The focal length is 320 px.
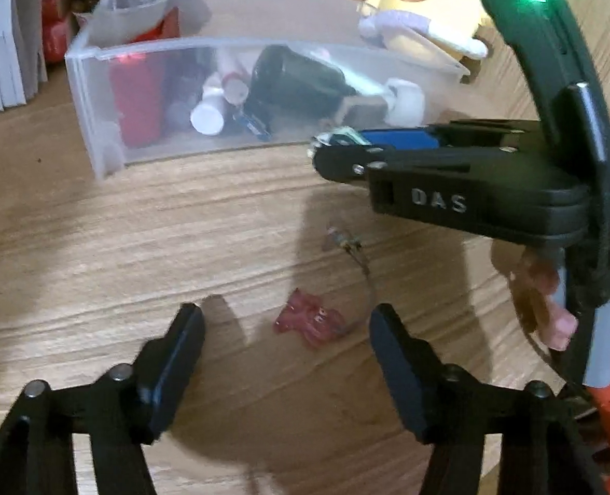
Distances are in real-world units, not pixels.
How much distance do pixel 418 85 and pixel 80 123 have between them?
209mm

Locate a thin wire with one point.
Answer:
(369, 278)

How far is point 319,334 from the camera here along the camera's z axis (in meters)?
0.136

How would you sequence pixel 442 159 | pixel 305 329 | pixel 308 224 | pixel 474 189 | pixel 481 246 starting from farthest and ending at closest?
pixel 481 246
pixel 308 224
pixel 305 329
pixel 442 159
pixel 474 189

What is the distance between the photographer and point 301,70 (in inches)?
5.97

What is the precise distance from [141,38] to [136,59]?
0.063 meters

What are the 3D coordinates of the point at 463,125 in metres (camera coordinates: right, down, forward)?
(0.094, -0.070, 0.160)

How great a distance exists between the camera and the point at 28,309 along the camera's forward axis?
10.3cm

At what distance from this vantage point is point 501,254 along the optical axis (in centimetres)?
19.3

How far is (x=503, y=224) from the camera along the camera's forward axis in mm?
84

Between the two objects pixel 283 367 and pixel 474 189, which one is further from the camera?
pixel 283 367

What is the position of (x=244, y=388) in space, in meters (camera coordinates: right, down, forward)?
(-0.023, 0.056, 0.115)

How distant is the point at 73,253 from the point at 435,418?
0.161 meters

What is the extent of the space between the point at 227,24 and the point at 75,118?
0.530ft

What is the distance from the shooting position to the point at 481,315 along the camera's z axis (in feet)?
0.527

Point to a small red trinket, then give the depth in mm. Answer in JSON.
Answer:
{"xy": [309, 316], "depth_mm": 138}

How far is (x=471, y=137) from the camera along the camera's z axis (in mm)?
154

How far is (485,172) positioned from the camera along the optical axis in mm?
87

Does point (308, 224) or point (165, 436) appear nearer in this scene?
point (165, 436)
